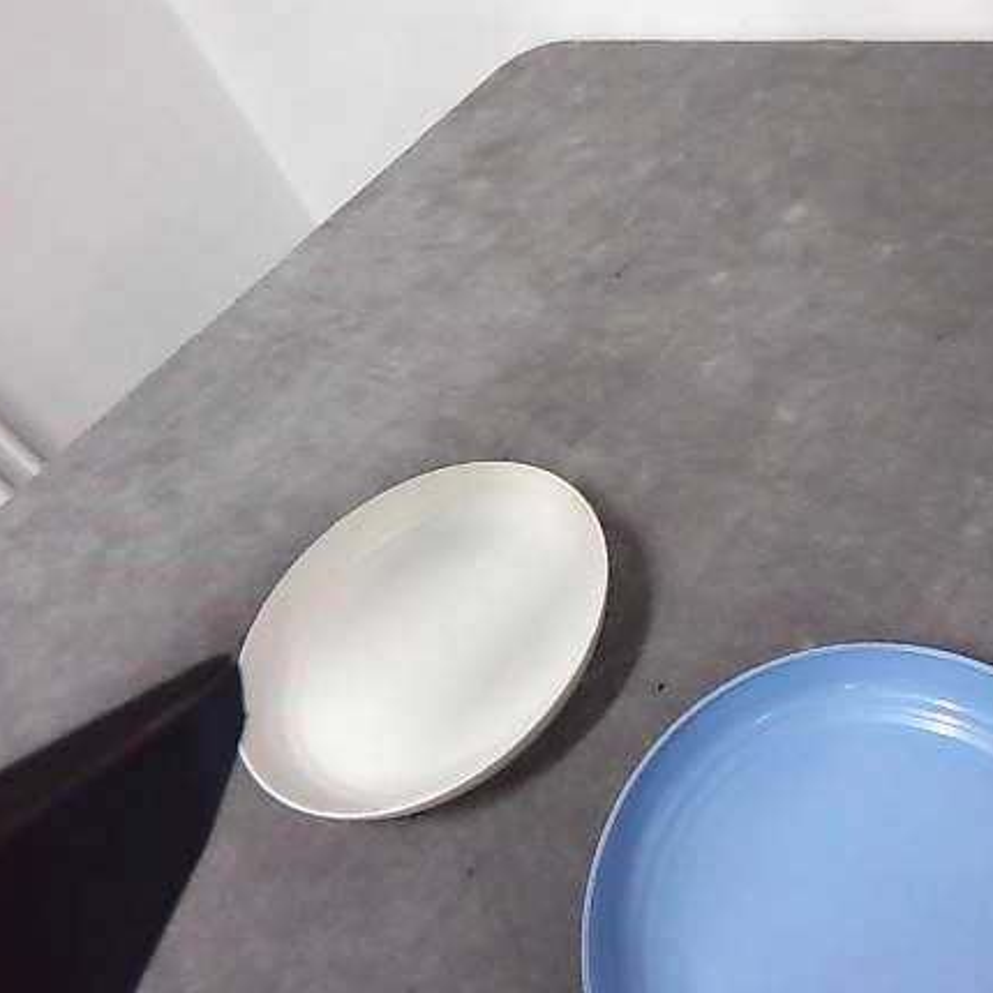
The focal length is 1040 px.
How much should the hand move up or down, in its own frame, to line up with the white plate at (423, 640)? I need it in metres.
You'd move 0.214 metres down.
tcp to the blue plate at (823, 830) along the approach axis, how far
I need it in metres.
I'd say 0.205 metres.
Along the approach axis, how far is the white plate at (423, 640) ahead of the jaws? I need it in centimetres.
Still 34.6 centimetres.
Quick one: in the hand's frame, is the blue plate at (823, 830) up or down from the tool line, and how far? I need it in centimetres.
Move 20.6 centimetres down.
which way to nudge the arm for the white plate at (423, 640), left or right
Left, as far as I can tell.
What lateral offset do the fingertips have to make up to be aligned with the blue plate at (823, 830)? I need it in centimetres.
From here, 7.4 centimetres right.
